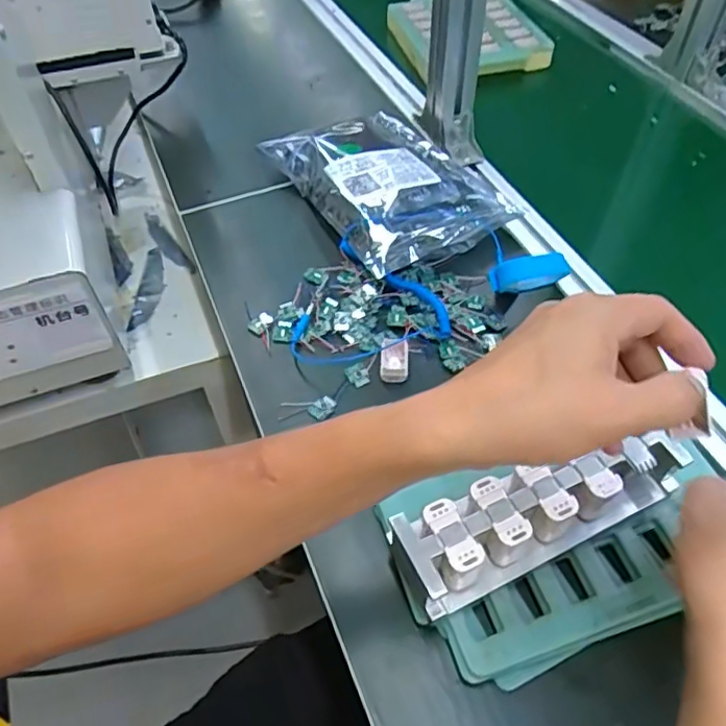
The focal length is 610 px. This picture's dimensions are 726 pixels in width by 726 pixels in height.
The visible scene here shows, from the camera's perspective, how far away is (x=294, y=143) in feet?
2.177

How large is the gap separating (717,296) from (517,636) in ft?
2.724

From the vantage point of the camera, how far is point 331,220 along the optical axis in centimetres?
60.5

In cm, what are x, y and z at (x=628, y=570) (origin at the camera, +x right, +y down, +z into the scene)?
(17.3, 13.5, 39.9)

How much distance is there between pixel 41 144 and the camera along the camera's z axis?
72.7 centimetres

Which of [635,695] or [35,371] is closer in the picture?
[635,695]

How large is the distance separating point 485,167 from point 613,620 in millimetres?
498

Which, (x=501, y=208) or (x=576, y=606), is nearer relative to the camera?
(x=576, y=606)

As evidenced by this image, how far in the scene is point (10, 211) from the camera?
561 mm

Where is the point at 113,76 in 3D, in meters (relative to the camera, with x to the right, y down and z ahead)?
(-0.282, -0.323, 0.691)

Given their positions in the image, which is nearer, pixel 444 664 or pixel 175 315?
pixel 444 664

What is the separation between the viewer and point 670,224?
96.5 centimetres

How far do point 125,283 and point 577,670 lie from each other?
589 millimetres

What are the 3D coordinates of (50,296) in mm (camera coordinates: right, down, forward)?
(-254, -54, 499)

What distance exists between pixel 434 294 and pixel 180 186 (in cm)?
50.5

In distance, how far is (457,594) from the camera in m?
0.368

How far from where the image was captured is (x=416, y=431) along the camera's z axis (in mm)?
271

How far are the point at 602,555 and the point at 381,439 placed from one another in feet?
0.713

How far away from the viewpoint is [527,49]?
807mm

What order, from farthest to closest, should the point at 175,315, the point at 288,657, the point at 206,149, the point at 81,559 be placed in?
the point at 206,149 → the point at 175,315 → the point at 288,657 → the point at 81,559

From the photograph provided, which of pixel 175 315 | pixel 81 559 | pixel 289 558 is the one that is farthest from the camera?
pixel 289 558

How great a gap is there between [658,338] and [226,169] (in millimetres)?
753

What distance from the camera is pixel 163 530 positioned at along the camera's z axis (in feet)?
0.916
